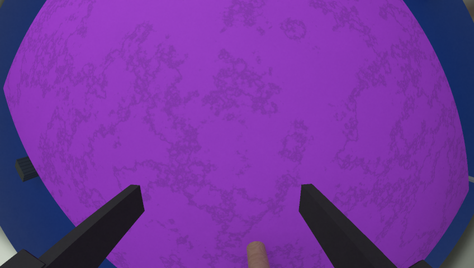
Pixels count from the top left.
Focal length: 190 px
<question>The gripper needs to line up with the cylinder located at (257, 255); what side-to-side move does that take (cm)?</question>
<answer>Right by 3.8 cm</answer>
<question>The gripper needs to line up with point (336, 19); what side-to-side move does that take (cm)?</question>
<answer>Right by 14.8 cm</answer>
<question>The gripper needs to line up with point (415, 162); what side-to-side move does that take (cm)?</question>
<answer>Right by 32.3 cm</answer>
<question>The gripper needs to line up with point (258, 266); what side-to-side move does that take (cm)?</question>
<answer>Right by 3.7 cm</answer>
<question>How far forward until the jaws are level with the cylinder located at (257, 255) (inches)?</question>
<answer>2.8 in</answer>
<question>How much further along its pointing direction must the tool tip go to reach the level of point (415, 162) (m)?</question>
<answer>0.104 m</answer>
